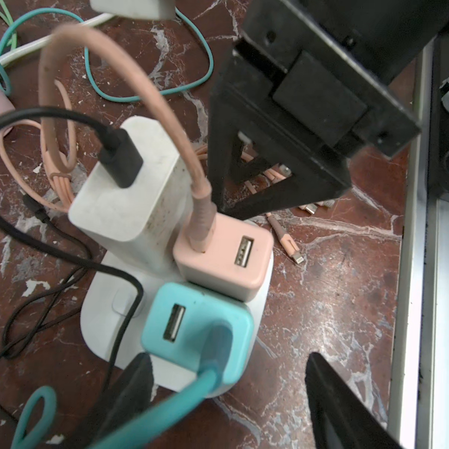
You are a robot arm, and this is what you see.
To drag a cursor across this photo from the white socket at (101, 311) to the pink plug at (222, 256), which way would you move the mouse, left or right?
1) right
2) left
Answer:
1)
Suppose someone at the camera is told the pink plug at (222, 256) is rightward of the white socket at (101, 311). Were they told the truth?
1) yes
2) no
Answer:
1)
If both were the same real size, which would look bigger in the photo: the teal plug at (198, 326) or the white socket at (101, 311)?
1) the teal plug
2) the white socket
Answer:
1)
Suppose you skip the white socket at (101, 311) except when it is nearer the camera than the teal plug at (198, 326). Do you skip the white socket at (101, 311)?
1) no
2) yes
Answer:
2)
